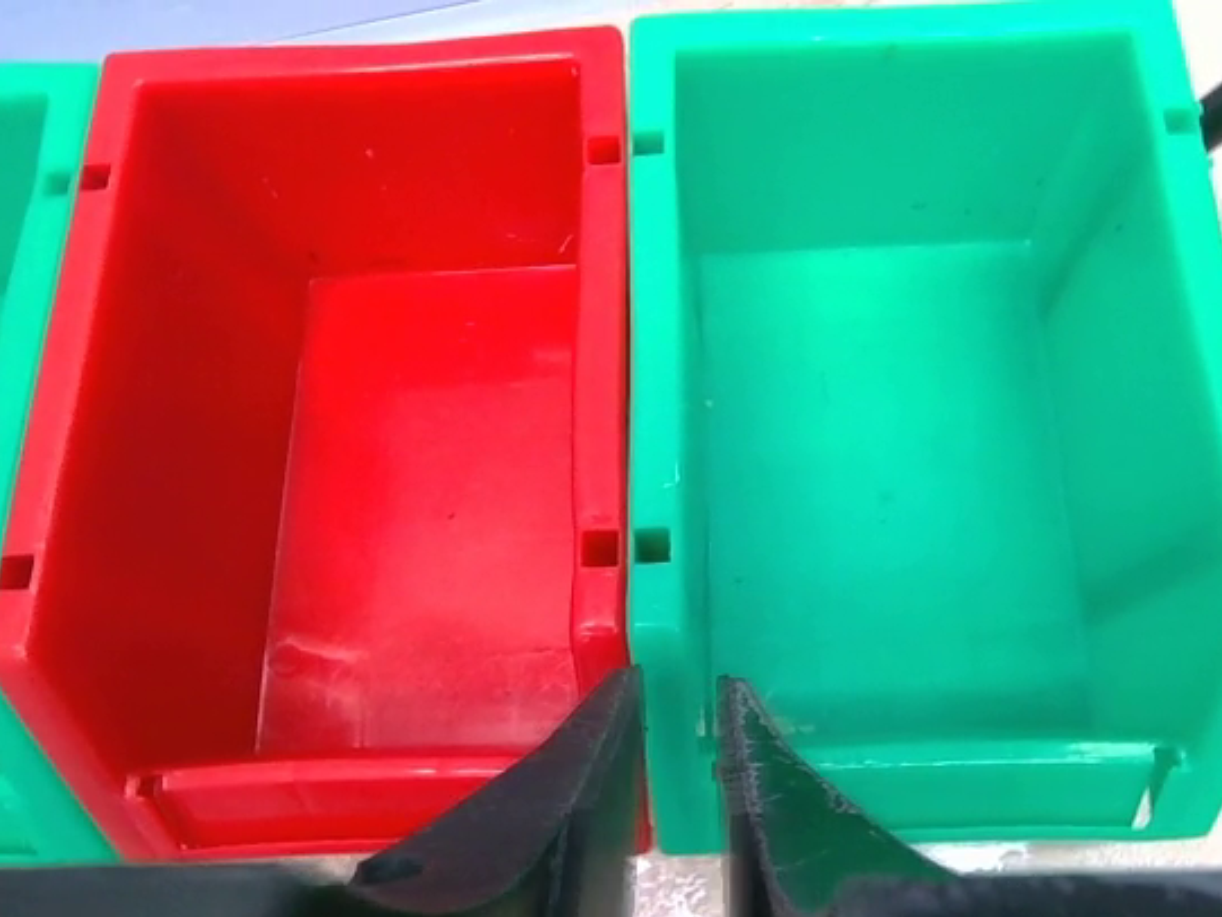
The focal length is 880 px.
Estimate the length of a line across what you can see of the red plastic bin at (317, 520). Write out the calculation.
True size: about 18.5 cm
Edges: (305, 47), (309, 849)
Size in the image = sqrt((309 - 305)^2 + (849 - 47)^2) = 802 px
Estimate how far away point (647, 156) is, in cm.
19.4
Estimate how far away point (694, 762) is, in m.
0.174
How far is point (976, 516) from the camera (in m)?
0.240
